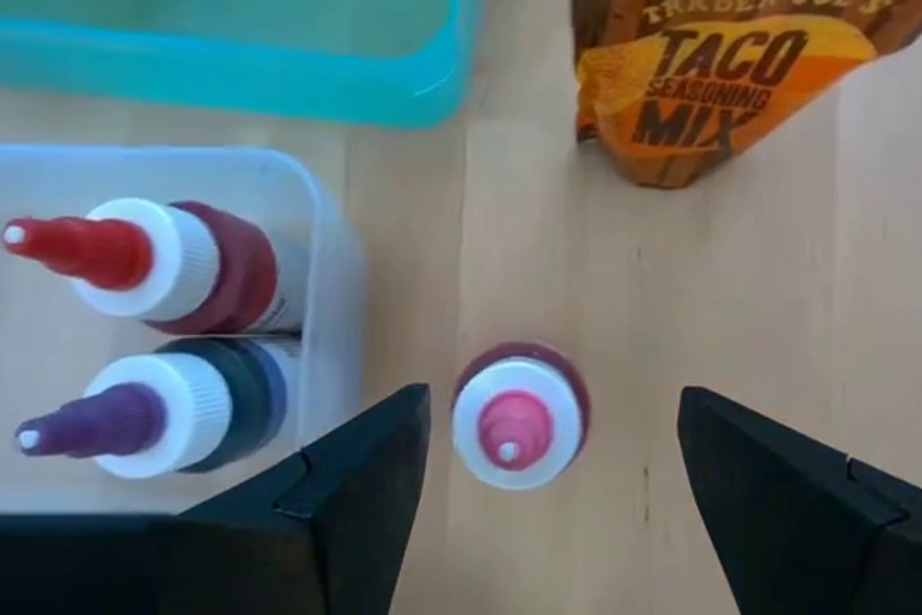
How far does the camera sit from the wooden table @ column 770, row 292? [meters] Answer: About 0.21 m from the camera.
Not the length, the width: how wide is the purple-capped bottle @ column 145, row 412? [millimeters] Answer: Just about 12 mm.
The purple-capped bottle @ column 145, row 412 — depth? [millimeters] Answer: Estimated at 116 mm.
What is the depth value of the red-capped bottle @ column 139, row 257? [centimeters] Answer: That's 12 cm.
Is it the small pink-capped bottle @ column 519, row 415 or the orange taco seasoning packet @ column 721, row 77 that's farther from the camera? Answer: I think the orange taco seasoning packet.
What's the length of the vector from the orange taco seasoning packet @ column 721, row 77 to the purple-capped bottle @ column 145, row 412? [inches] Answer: Just about 6 in.
